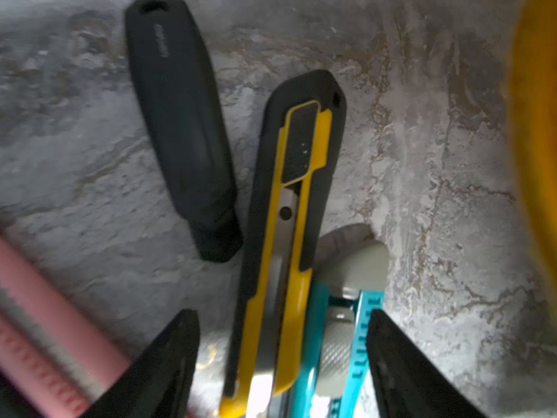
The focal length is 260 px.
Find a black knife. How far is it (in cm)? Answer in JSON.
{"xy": [178, 118], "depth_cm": 10.4}
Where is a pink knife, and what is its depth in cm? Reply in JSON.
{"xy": [7, 301], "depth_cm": 10.0}
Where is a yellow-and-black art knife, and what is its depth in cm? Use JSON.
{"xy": [292, 183], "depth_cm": 10.5}
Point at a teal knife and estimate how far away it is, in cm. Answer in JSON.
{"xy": [340, 340], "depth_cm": 10.8}
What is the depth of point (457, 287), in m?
0.133
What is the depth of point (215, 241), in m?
0.110
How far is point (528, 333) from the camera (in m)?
0.137
